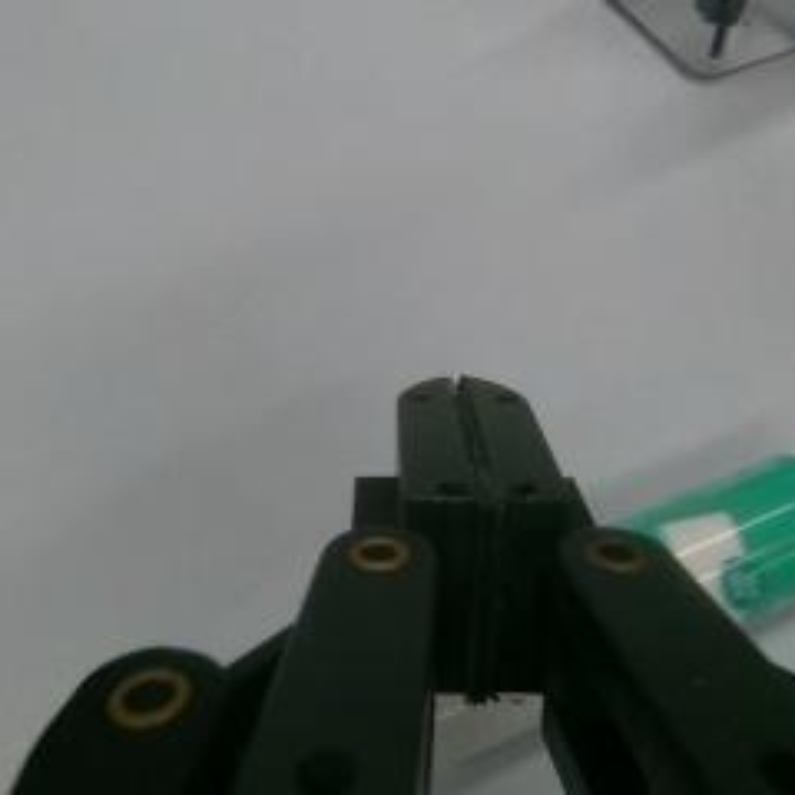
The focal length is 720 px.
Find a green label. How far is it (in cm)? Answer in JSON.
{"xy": [763, 534], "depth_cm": 13.4}
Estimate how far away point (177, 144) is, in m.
0.201
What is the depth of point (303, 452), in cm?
15.6
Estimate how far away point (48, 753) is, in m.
0.051
